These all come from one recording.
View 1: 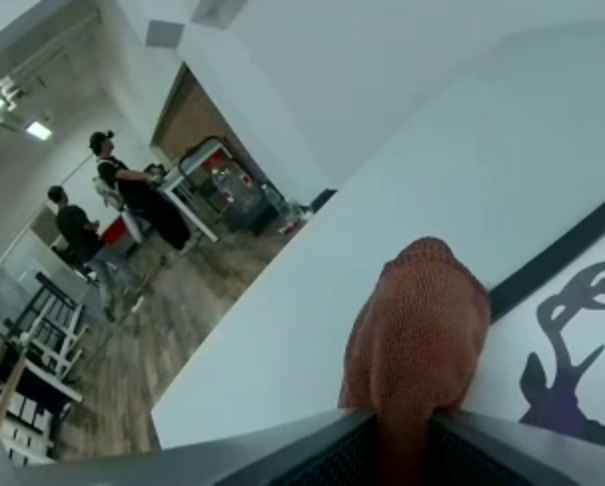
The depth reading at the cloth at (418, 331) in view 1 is 10 cm.
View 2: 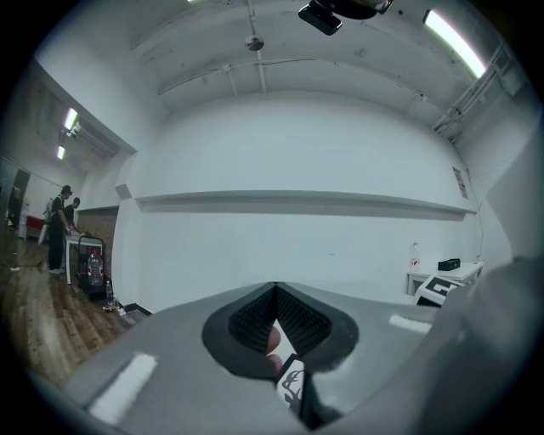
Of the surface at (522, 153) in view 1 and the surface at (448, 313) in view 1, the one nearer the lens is the surface at (448, 313) in view 1.
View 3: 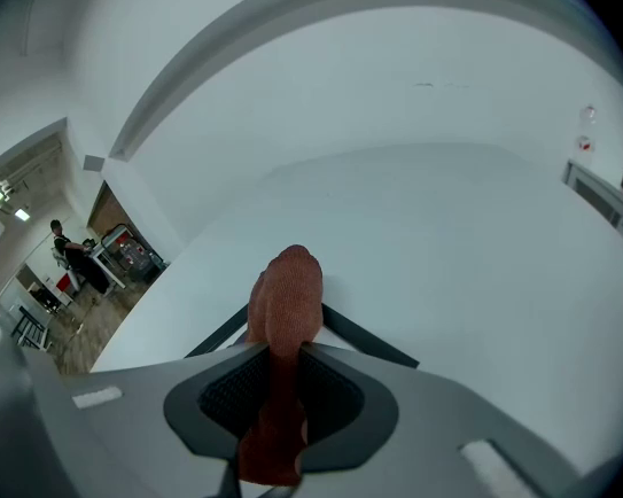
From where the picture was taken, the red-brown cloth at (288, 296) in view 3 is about 10 cm away.
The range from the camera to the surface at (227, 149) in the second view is 107 cm.
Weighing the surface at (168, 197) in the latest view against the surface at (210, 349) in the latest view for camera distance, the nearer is the surface at (210, 349) in the latest view.
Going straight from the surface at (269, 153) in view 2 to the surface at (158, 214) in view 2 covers 137 cm.
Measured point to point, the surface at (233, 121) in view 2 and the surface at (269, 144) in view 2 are 56 cm apart.
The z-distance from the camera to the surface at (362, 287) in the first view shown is 21 cm.
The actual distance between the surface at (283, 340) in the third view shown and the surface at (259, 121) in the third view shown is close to 90 cm.
